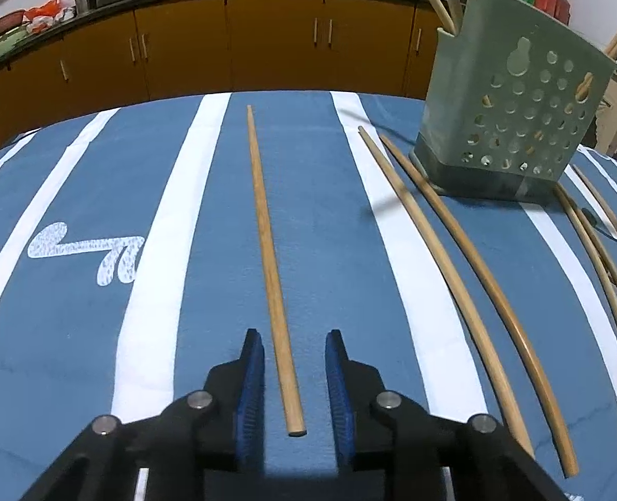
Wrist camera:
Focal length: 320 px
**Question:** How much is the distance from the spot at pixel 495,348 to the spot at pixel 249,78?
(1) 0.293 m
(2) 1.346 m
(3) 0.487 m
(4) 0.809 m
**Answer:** 2

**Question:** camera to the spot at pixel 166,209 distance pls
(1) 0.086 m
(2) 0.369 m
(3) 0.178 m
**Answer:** 3

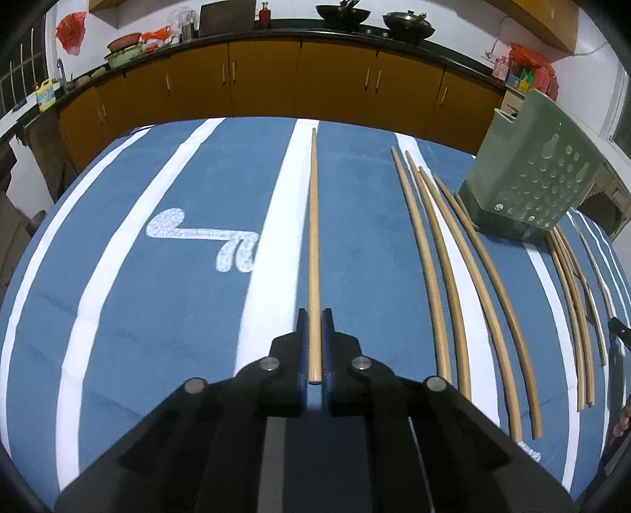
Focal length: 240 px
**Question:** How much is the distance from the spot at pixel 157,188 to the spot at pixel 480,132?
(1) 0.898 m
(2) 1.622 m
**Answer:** 2

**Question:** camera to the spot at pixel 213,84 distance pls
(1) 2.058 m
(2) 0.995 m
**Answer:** 2

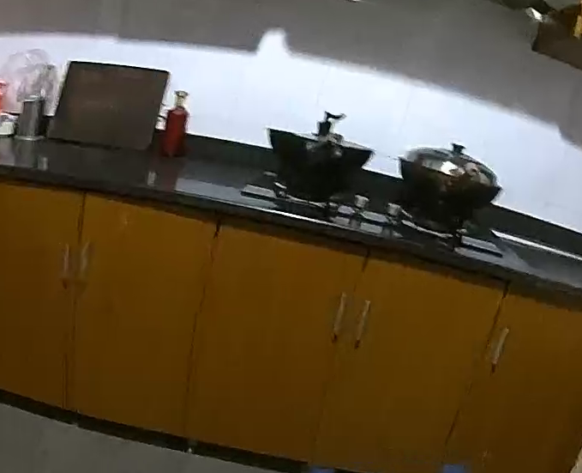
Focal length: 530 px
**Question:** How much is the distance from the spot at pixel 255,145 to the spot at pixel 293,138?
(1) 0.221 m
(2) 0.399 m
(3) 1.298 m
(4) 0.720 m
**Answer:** 2

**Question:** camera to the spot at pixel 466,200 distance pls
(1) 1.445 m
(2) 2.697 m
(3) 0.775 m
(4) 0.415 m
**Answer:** 1

